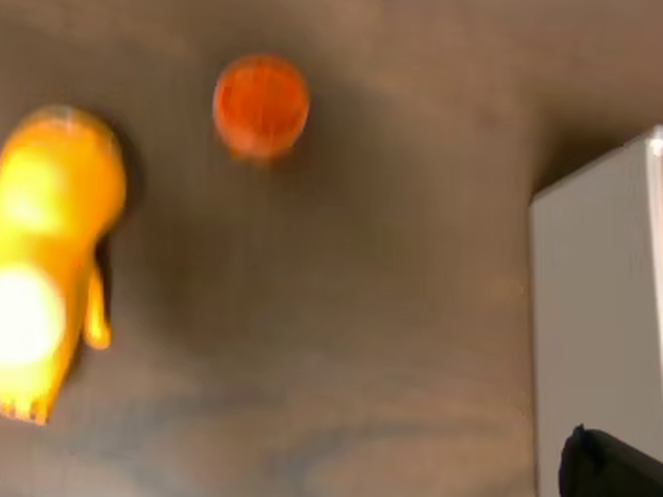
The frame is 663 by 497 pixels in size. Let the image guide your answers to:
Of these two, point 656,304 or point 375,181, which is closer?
point 656,304

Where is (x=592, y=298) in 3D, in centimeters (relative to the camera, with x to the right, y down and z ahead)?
(12.4, 2.4, 30.8)

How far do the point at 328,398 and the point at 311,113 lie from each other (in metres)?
0.162

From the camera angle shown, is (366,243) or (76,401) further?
(366,243)

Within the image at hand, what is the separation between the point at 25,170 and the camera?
25.3 cm

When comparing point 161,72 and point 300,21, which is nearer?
point 161,72

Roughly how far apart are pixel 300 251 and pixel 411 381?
0.303 ft

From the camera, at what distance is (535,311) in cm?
36.0

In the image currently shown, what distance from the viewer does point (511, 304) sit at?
360 millimetres

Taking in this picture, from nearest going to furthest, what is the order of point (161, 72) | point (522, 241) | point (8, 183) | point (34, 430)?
point (8, 183) → point (34, 430) → point (161, 72) → point (522, 241)

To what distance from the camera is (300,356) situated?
0.325 meters

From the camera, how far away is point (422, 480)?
325 mm

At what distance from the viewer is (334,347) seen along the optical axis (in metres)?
0.330

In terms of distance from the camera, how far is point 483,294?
35.8 cm

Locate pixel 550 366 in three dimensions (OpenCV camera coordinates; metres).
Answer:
(0.115, 0.063, 0.339)

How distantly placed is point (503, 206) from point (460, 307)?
0.069 metres

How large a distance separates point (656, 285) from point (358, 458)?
16.1cm

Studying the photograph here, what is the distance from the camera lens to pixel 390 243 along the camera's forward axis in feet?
1.155

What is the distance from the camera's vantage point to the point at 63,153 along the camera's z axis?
0.259m

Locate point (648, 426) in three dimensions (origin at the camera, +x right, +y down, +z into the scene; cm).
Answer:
(12.7, 7.2, 26.1)

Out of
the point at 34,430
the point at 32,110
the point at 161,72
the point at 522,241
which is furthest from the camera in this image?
the point at 522,241

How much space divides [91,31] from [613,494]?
0.350 meters

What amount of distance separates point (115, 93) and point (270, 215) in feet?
0.368
